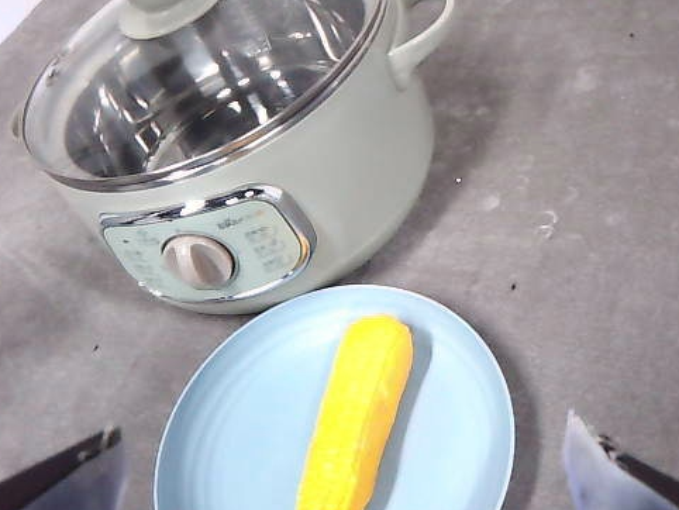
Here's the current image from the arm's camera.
How close are the fingertips to the corn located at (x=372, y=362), distance-wise?
Answer: Approx. 20.7 cm
Left or right: where is the blue plate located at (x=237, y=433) relative to the jaws?
Answer: Left
49 cm forward along the gripper axis — would that still leave it short of the blue plate? Return a boolean.
Answer: False
